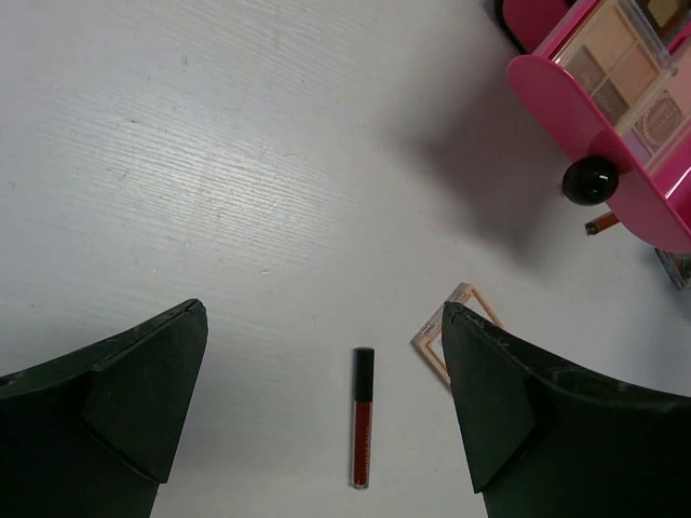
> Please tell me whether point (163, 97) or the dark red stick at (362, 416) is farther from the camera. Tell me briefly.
Probably the dark red stick at (362, 416).
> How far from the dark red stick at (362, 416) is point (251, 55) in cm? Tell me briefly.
Estimated: 26.5 centimeters.
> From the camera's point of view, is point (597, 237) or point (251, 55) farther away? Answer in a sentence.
Point (597, 237) is the farther one.
